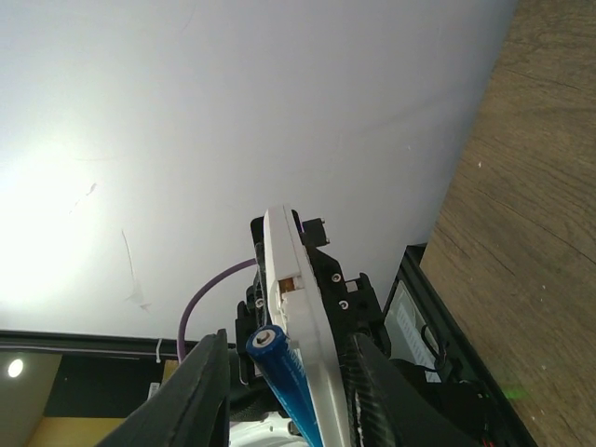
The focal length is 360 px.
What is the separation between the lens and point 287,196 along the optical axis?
61.8 centimetres

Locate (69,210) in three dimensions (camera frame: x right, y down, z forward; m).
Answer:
(-0.375, -0.021, 0.595)

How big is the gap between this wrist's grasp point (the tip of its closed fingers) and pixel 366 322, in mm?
156

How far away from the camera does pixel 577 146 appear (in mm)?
342

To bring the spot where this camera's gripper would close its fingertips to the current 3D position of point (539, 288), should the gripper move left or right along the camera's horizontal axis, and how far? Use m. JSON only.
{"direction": "right", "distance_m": 0.249}

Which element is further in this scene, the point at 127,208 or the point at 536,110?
the point at 127,208

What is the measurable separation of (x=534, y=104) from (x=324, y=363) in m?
0.44

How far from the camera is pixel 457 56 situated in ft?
1.73

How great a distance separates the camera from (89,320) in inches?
28.10

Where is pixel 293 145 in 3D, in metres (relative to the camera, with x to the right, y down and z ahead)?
(-0.004, -0.123, 0.575)

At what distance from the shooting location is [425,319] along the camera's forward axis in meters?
0.58

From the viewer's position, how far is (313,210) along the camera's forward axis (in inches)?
25.06

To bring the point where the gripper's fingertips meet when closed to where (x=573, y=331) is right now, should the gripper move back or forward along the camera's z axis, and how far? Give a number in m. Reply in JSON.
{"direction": "forward", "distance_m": 0.233}

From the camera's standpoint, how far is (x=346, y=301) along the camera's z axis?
259mm

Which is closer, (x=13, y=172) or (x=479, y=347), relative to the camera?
(x=479, y=347)

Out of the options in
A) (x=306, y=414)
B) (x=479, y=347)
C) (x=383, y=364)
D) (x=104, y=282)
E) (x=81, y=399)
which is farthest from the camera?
(x=81, y=399)

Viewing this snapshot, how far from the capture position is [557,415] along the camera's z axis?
337mm

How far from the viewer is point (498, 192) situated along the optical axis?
44.6cm

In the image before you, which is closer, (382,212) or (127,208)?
(127,208)

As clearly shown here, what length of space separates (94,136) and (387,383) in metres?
0.59

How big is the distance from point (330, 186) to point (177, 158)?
251 mm

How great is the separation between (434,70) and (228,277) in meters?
0.49

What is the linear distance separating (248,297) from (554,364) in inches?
11.99

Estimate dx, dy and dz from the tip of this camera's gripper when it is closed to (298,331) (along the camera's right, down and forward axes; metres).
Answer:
(-0.001, -0.007, -0.003)

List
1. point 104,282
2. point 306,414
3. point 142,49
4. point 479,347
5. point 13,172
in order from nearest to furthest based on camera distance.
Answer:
1. point 306,414
2. point 479,347
3. point 142,49
4. point 13,172
5. point 104,282

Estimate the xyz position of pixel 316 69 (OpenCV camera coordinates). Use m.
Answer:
(0.029, -0.222, 0.523)

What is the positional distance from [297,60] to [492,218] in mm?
338
